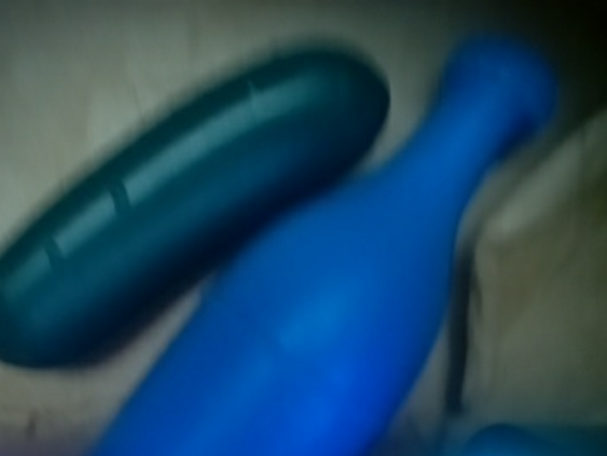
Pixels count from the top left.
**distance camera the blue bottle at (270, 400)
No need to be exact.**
7 centimeters.

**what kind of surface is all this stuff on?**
it looks like a dim, pale beige or greyish surface, though it's too blurry to tell what it's made of.

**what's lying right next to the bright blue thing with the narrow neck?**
a long, dark teal rounded object

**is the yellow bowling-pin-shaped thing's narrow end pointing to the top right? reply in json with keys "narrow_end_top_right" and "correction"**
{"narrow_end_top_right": true, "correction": "the bowling-pin-shaped thing is blue, not yellow"}

